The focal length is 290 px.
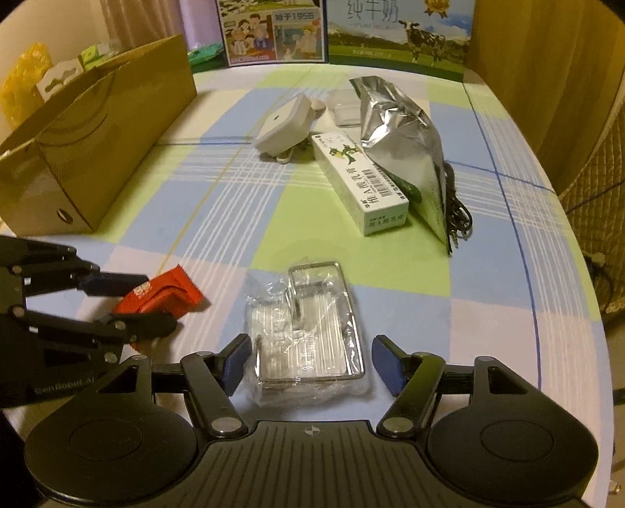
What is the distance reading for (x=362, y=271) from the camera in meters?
0.206

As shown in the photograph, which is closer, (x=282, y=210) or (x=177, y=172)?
(x=282, y=210)

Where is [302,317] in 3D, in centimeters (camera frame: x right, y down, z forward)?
(-0.5, 2.5, 14.9)

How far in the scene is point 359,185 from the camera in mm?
221

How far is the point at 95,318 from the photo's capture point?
0.189m

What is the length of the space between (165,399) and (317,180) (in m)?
0.223

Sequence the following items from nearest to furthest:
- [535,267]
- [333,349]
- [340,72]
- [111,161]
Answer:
1. [333,349]
2. [535,267]
3. [111,161]
4. [340,72]

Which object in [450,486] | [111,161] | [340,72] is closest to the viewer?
[450,486]

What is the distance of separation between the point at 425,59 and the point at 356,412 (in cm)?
57.8

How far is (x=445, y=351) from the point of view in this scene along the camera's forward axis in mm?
166

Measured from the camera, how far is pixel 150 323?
0.162 meters

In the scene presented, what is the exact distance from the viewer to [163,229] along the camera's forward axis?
9.50 inches

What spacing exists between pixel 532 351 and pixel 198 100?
556mm

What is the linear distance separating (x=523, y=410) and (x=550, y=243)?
0.817ft

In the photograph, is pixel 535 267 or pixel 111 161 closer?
pixel 535 267

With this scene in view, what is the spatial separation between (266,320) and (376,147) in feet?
0.570

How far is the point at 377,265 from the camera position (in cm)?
20.8

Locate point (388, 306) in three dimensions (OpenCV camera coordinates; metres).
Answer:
(0.051, 0.024, 0.188)

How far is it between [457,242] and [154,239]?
0.855 ft

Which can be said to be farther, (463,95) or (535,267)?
(463,95)

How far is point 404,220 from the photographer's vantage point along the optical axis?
224mm

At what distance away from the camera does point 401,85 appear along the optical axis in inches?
15.92

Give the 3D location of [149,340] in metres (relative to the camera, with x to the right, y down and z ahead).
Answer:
(-0.114, 0.050, 0.178)
